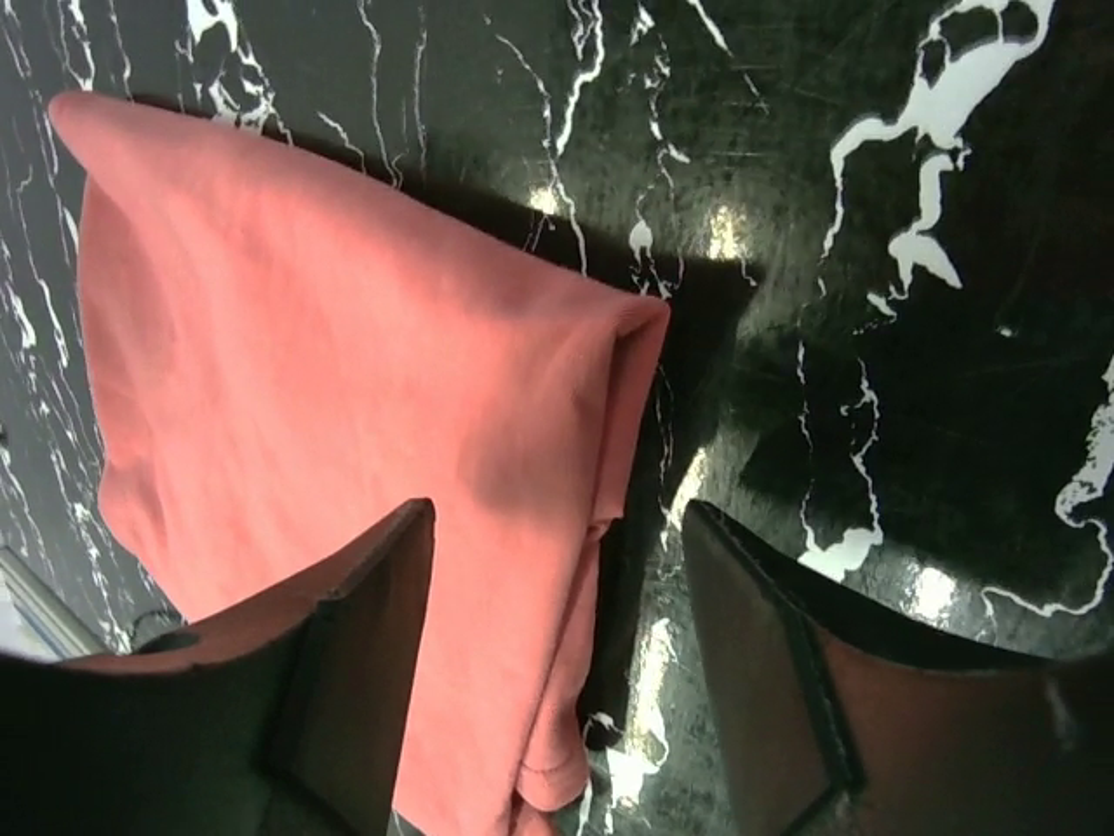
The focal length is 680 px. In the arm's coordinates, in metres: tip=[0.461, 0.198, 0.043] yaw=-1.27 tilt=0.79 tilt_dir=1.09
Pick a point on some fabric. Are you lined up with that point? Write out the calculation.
Fabric: pixel (315, 352)
Spot straight below the gripper: (555, 514)
Offset right in the picture ≈ -0.080 m
Offset up in the picture ≈ 0.025 m
Picture right, in the arm's axes = (cos(yaw), sin(yaw)) = (cos(-1.27), sin(-1.27)) = (0.296, -0.955)
Picture up, in the arm's axes = (-sin(yaw), cos(yaw)) = (0.955, 0.296)
Move = offset right × picture right + offset up × picture up = -0.080 × (0.296, -0.955) + 0.025 × (0.955, 0.296) = (0.000, 0.084) m
Target = tip + move = (0.461, 0.198) + (0.000, 0.084) = (0.461, 0.282) m
Length of the move = √(0.000² + 0.084²) = 0.084 m
Lined up (within 0.02 m)? 0.084 ≥ 0.02, so no
